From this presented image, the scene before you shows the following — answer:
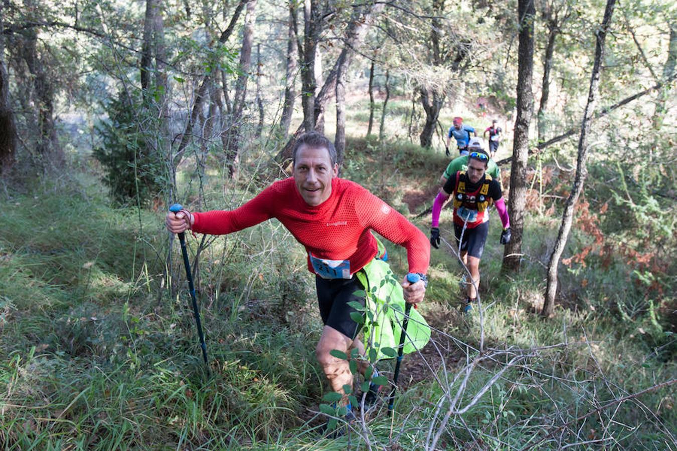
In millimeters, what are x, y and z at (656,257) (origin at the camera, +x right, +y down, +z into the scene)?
(3955, 396, 6355)

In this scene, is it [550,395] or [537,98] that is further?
[537,98]

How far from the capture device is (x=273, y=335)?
4.32 meters

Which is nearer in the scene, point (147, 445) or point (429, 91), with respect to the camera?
point (147, 445)

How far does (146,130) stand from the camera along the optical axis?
4000 mm

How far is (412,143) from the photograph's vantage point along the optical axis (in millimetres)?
17125

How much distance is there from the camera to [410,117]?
64.5ft

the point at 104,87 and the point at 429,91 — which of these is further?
the point at 429,91

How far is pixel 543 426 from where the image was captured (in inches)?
110

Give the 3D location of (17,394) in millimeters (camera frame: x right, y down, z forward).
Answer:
(-1791, 945, 2855)

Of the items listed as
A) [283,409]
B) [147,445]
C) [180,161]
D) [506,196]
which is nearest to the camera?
[147,445]

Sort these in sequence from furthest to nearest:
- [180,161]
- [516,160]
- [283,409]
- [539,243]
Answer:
[539,243]
[516,160]
[180,161]
[283,409]

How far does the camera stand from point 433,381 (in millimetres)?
4066

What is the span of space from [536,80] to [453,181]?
14.1 m

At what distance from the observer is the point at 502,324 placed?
213 inches

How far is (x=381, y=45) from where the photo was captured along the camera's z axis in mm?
10688

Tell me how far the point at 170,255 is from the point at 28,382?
1499mm

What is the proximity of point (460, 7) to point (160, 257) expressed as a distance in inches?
395

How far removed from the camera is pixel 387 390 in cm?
407

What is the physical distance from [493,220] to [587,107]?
16.4ft

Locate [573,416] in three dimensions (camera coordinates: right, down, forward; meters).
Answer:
(1.71, 1.39, 3.72)

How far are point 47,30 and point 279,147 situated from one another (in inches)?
241

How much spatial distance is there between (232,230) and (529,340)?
341 centimetres
